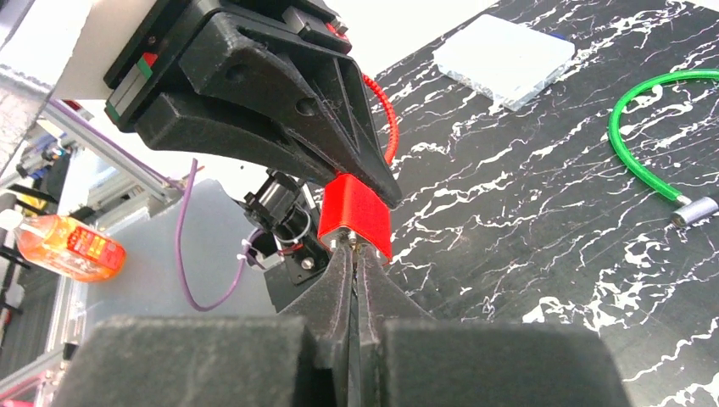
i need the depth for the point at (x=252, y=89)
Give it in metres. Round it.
0.12 meters or so.
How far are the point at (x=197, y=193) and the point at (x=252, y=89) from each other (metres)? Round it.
They're about 0.73 meters apart.
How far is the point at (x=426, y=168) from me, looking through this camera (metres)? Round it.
0.60 meters.
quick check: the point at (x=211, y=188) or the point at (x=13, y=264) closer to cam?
Pretty sure it's the point at (x=211, y=188).
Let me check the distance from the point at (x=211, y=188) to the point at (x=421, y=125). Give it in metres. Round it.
~0.46 meters
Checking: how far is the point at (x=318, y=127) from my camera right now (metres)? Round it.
Roughly 0.15 meters.
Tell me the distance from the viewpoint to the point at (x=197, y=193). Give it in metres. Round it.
It's 0.79 meters away.
